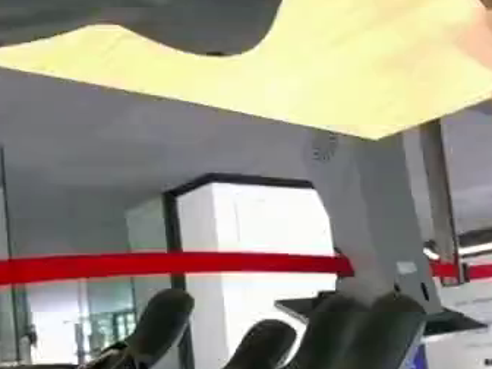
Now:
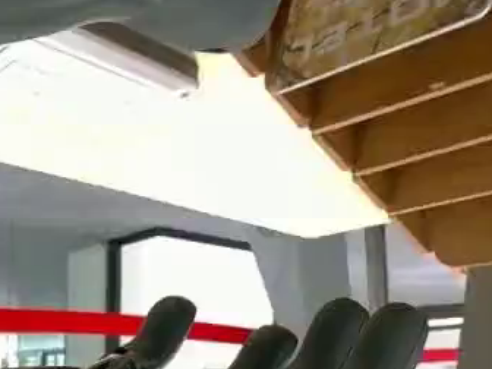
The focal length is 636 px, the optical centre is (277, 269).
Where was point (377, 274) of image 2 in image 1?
[440, 201]
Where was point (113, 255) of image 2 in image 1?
[170, 207]
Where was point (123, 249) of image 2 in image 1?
[179, 200]
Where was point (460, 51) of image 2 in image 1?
out of view
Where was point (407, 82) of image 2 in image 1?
out of view
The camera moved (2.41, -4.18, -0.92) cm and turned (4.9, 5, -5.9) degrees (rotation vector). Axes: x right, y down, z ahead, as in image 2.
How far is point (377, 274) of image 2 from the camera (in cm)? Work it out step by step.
Same point in image 1: (440, 201)
Lens distortion: small
With the camera's turn undone = (440, 201) rotated by (-4.9, -5, 5.9) degrees = (385, 270)
Shift in x = 385 - 377 = 8 px, too small to triangulate
Depth ≈ 220.9 cm
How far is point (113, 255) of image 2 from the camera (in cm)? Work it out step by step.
Same point in image 1: (170, 207)
Lens distortion: small
With the camera's turn undone = (170, 207) rotated by (-4.9, -5, 5.9) degrees = (117, 247)
Shift in y = 247 - 255 = -8 px, too small to triangulate
Depth ≈ 381.6 cm
